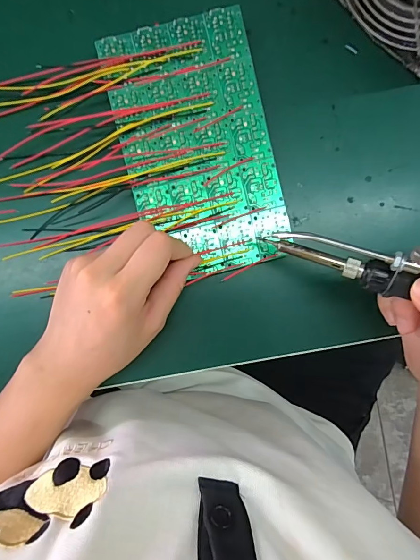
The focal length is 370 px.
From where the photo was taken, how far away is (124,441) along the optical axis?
217 millimetres

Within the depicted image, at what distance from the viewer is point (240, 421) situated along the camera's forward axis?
28.4 cm

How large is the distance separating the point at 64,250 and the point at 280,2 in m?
0.24

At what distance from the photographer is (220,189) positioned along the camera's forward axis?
0.851 feet

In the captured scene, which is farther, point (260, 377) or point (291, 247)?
point (260, 377)

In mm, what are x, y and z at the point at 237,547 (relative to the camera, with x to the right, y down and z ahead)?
(12, 121, 163)

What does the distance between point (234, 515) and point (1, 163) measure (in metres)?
0.27

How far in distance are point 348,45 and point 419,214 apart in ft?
0.44

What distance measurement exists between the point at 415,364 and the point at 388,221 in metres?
0.11

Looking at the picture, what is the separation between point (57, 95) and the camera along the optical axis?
0.26 metres

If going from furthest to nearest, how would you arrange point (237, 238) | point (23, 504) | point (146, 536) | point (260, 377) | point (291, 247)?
1. point (260, 377)
2. point (237, 238)
3. point (291, 247)
4. point (23, 504)
5. point (146, 536)

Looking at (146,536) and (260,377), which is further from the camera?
(260,377)

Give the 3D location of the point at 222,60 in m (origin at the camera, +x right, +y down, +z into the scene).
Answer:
(0.008, -0.152, 0.256)

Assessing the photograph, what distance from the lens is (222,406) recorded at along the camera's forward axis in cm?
31.9

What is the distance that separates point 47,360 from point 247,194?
176mm

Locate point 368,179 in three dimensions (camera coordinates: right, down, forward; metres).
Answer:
(0.118, -0.075, 0.278)

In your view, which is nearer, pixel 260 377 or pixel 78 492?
pixel 78 492

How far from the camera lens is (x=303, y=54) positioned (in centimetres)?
27.4

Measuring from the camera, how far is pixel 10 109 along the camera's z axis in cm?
26.0

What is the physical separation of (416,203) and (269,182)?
0.12 meters

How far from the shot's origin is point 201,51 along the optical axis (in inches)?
10.05

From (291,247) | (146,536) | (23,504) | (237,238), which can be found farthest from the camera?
(237,238)

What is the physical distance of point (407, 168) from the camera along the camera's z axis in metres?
0.28
